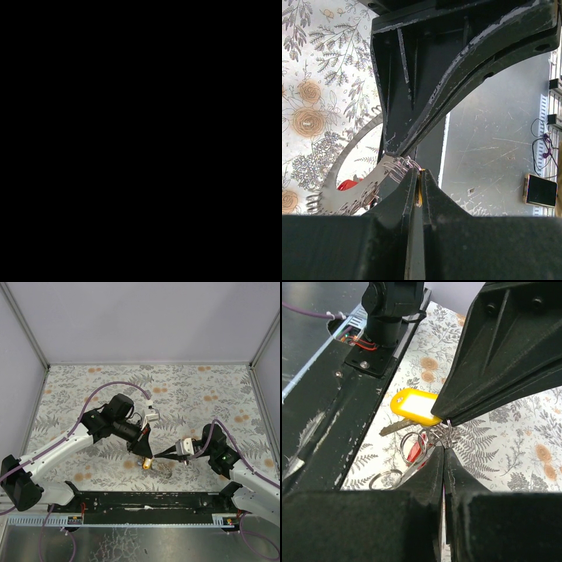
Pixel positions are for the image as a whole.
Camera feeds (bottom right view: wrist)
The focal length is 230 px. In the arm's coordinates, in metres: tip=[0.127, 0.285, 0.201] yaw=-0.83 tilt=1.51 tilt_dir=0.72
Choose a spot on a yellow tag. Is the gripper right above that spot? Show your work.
Yellow tag: at (415, 406)
Spot straight below the gripper: (391, 521)
Offset right in the picture ≈ -0.023 m (measured in the arm's xy plane; from this camera angle, the point appears right of the landing spot)
Offset up in the picture ≈ 0.027 m
Picture right, in the arm's axes = (cos(yaw), sin(yaw)) = (cos(-0.83), sin(-0.83)) = (0.675, -0.738)
Picture up, in the arm's axes = (-sin(yaw), cos(yaw)) = (0.738, 0.675)
Move = offset right · picture right + offset up · picture up = -0.023 · (0.675, -0.738) + 0.027 · (0.738, 0.675) = (0.004, 0.035) m
New position = tip + move = (0.127, 0.285) + (0.004, 0.035) = (0.131, 0.320) m
Length of the move = √(0.004² + 0.035²) = 0.035 m
Lined up (within 0.02 m)? 0.035 ≥ 0.02, so no
